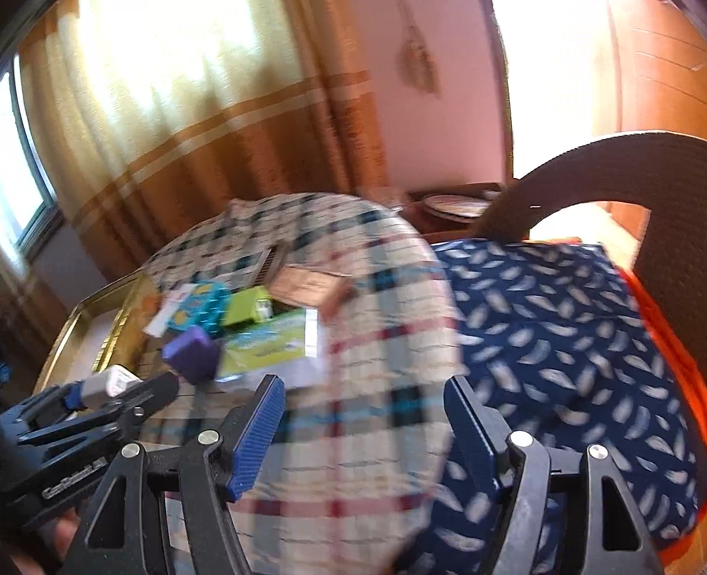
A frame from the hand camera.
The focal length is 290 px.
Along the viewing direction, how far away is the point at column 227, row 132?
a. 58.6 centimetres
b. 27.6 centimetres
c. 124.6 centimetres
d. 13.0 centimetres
a
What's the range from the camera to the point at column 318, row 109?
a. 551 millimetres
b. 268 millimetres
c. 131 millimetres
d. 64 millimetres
a
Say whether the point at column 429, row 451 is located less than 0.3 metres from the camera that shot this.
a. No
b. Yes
b
